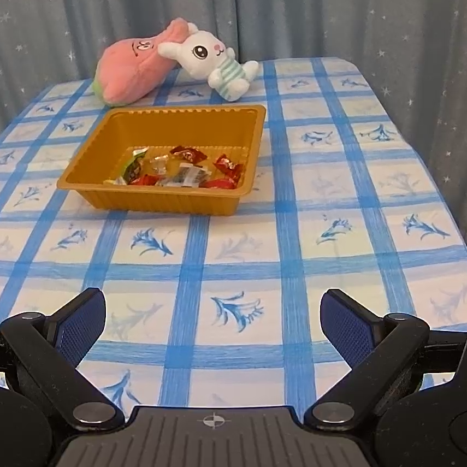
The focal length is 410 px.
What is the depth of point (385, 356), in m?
0.073
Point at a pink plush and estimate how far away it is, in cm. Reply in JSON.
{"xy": [130, 69], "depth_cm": 78.4}
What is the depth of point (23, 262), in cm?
51.8
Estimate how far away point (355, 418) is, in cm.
5.5
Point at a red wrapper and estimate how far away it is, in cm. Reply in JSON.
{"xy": [185, 153], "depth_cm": 64.9}
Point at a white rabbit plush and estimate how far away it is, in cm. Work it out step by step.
Position in the image: (203, 54)
Endpoints: (180, 43), (249, 85)
Size in the image = √((249 - 180)² + (85 - 43)²) = 81 px
Actual size ≈ 15.8 cm
Depth = focal length · actual size / size in the image = 410 · 15.8 / 81 = 80.0 cm
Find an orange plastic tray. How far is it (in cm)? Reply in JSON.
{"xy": [230, 131], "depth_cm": 65.6}
